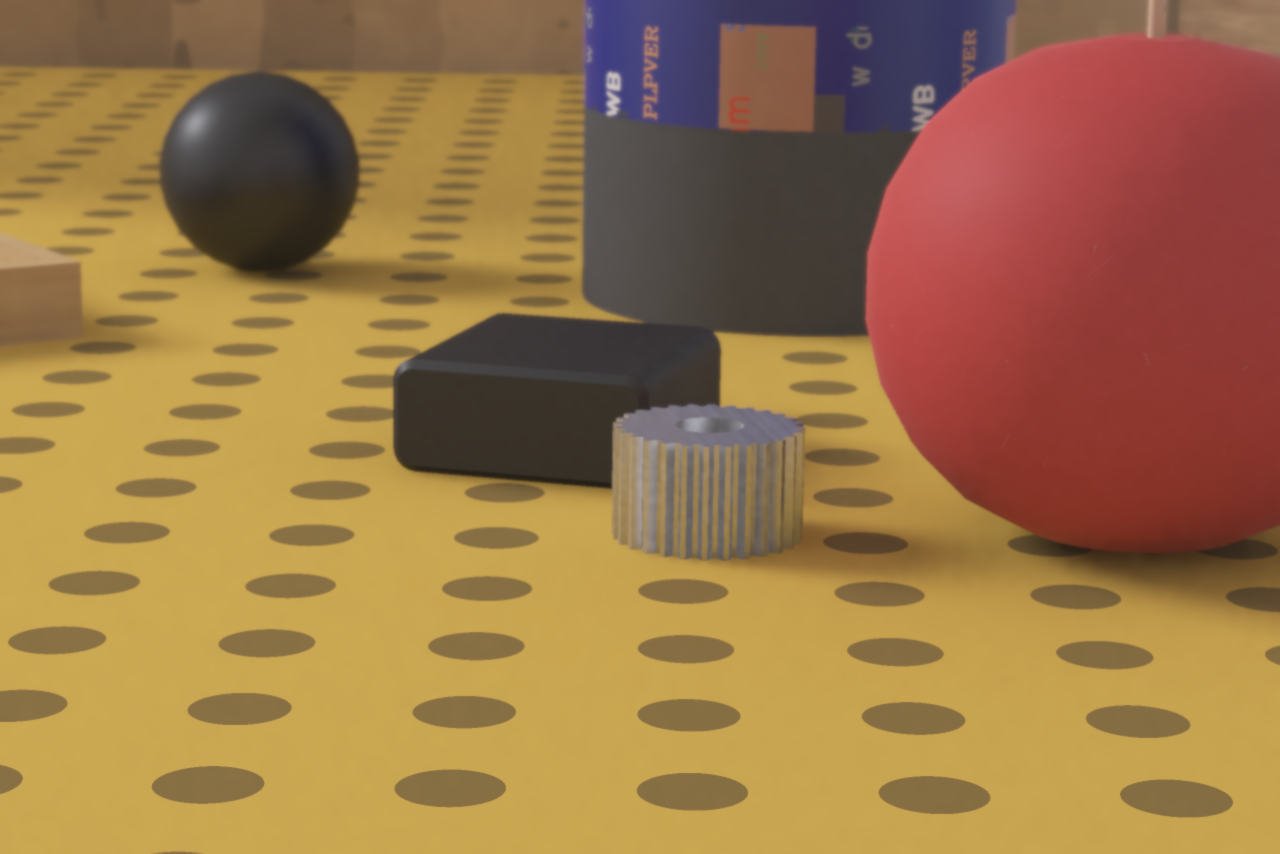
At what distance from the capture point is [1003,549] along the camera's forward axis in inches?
17.26

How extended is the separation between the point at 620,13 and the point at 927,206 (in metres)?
0.191

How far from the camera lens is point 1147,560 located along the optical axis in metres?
0.434

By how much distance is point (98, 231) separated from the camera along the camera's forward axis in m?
0.703

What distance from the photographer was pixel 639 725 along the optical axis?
0.358 m

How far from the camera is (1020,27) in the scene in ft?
3.393

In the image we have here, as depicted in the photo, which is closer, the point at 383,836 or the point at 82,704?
the point at 383,836

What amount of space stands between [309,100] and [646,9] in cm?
8.7

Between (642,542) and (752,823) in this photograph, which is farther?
(642,542)

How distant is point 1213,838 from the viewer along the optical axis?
0.324 meters

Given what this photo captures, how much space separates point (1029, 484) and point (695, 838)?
111mm

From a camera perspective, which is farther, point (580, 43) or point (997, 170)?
point (580, 43)

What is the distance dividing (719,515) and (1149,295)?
7.0cm

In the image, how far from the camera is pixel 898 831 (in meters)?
0.325

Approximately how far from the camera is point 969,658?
386mm

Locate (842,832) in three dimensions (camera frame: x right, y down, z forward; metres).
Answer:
(0.022, 0.043, 0.324)

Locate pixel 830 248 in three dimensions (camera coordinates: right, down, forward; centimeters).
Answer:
(3.7, -3.5, 58.8)
